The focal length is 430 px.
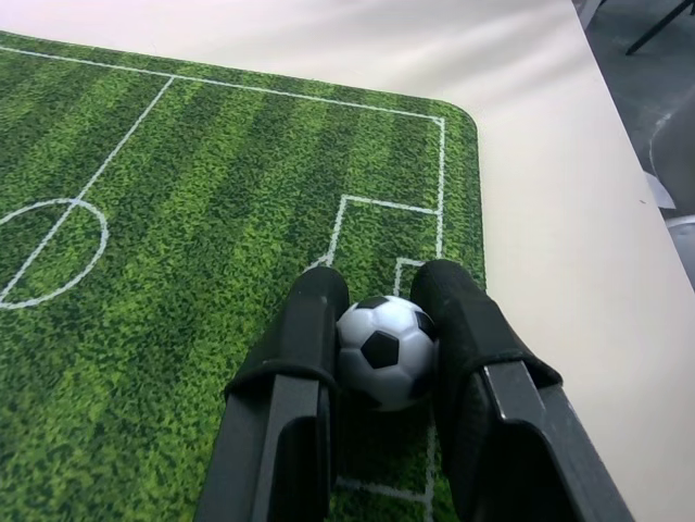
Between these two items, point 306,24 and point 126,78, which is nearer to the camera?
point 126,78

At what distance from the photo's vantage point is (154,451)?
0.083 metres

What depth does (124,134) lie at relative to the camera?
147mm

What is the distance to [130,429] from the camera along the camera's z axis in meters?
0.086

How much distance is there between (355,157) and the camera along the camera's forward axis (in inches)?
5.75

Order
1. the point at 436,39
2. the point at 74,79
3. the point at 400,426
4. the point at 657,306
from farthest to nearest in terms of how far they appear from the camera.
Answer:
the point at 436,39, the point at 74,79, the point at 657,306, the point at 400,426

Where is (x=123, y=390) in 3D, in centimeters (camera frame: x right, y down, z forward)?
(-4.8, 2.7, 9.0)

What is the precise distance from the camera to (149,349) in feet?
0.318

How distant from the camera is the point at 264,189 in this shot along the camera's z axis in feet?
0.432

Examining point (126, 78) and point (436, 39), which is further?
point (436, 39)

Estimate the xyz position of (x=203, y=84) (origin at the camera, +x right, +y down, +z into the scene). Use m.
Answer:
(-0.057, -0.070, 0.168)

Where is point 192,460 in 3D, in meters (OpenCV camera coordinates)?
(-0.030, 0.038, 0.082)

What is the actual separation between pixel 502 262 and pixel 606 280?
3.2 centimetres

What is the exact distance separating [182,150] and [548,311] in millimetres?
124

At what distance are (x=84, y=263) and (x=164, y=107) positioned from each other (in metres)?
0.074

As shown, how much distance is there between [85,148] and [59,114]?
2.5cm

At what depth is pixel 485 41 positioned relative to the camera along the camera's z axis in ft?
0.709

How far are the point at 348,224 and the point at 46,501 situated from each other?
9.2cm

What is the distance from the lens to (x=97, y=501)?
0.078 meters

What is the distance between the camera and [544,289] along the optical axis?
0.400 feet

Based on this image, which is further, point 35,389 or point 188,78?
point 188,78

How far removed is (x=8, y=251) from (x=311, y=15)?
7.63 inches

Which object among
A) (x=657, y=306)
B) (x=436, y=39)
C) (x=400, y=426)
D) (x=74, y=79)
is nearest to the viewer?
(x=400, y=426)
